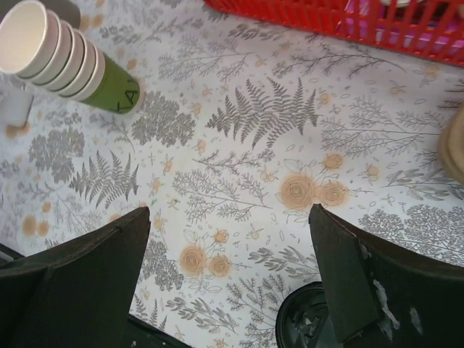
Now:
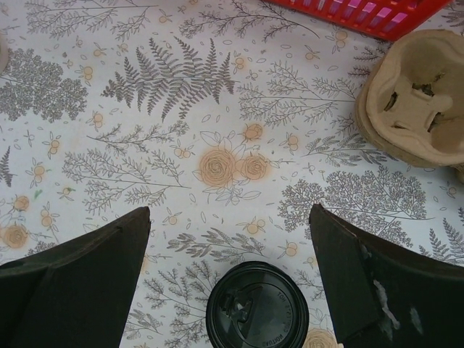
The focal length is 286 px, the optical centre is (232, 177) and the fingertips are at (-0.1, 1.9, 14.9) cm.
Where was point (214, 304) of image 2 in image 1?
[284, 315]
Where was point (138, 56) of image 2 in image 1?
[236, 95]
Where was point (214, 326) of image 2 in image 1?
[283, 336]
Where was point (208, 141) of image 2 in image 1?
[291, 168]
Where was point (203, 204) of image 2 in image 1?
[282, 223]
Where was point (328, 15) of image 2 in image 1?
[415, 51]
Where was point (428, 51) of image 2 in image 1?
out of view
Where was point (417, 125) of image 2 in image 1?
out of view
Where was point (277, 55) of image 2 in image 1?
[361, 90]
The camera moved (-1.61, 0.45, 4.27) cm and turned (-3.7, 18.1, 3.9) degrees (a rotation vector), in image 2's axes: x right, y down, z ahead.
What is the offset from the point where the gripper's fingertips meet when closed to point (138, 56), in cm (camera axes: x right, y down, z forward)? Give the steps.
Same point in image 1: (236, 95)
Lens distortion: small
Without the rotation = (236, 95) rotated by (3.7, -18.1, -3.9) degrees = (135, 73)
Shift in y = 73 - 56 = 17 px
Pixels from centre = 73 - 177 = -104 px
Depth = (focal length · move down - pixels from centre · move ahead) / shift = (286 · 0.45 - (-104) · 4.27) / 17 = (128.7 - (-444.08)) / 17 = 572.78 / 17 = 33.7 cm
Right of the camera = (x - centre x) · depth / focal length = (138 - 232) · 33.7 / 286 = -11.1 cm
Down from the camera = (y - centre y) · depth / focal length = (56 - 177) · 33.7 / 286 = -14.3 cm
From the fingertips = (right, down, depth) - fingertips = (-11.1, -14.3, 33.7) - (-0.1, 1.9, 14.9) = (-11.0, -16.2, 18.8) cm
Would closing now pinch that exact spot? no
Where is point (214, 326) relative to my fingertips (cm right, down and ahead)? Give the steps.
Same point in image 1: (283, 336)
Lens distortion: small
Without the rotation = (283, 336) rotated by (3.7, -18.1, -3.9) degrees = (201, 310)
Shift in y = 310 - 326 = -16 px
Pixels from centre = 310 - 177 = 133 px
Depth = (focal length · move down - pixels from centre · move ahead) / shift = (286 · 0.45 - 133 · 4.27) / (-16) = (128.7 - 567.91) / (-16) = -439.21 / (-16) = 27.5 cm
Right of the camera ≈ -1.7 cm
Down from the camera ≈ 14.6 cm
From the fingertips = (right, down, depth) - fingertips = (-1.7, 14.6, 27.5) - (-0.1, 1.9, 14.9) = (-1.6, 12.7, 12.6) cm
Would closing now pinch that exact spot? no
